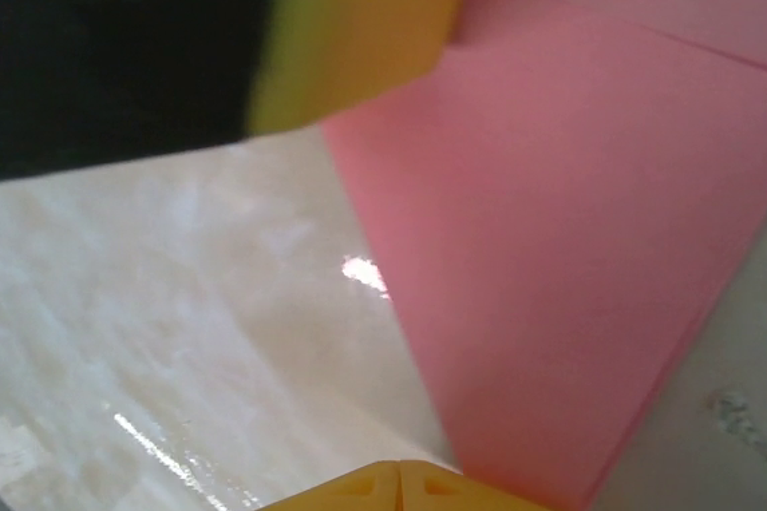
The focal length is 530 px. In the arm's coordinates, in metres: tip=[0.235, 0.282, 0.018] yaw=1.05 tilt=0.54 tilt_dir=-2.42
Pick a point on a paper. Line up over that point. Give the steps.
Paper: at (573, 256)
Spot straight below the gripper: (426, 458)
Offset right in the picture ~ 0.024 m
Offset up in the picture ~ 0.043 m
Picture right, in the arm's axes = (cos(yaw), sin(yaw)) = (cos(1.05), sin(1.05)) = (0.498, 0.867)
Picture up, in the arm's axes = (-sin(yaw), cos(yaw)) = (-0.867, 0.498)
Move = offset right * picture right + offset up * picture up = 0.024 * (0.498, 0.867) + 0.043 * (-0.867, 0.498) = (-0.025, 0.042) m
Target = tip + move = (0.235, 0.282) + (-0.025, 0.042) = (0.210, 0.324) m
Length of the move = sqrt((-0.025)**2 + 0.042**2) = 0.049 m
Lined up before the move (within 0.02 m)? 0.049 >= 0.02, so no
